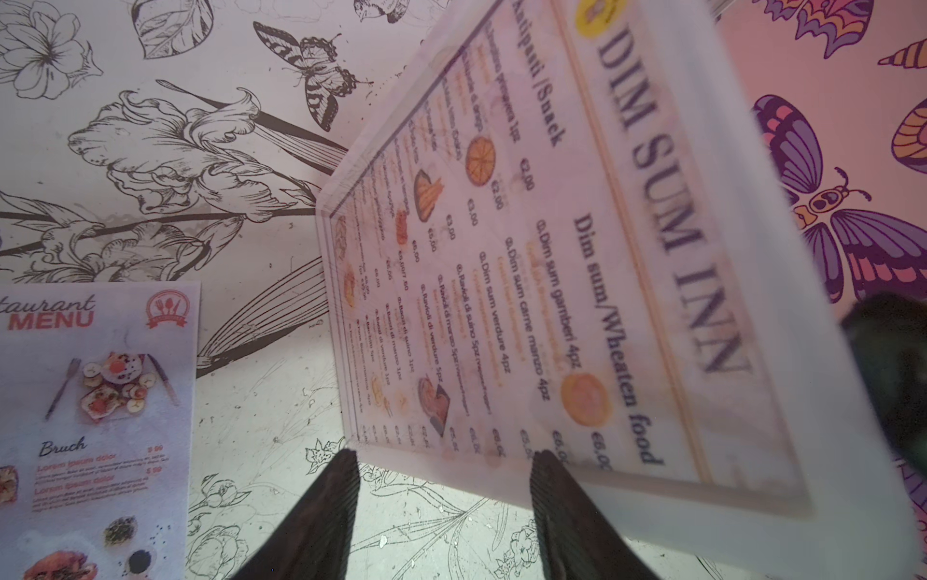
| distance from camera to the holder @ (703, 150) | 0.068m |
| the holder @ (703, 150) lateral side | right |
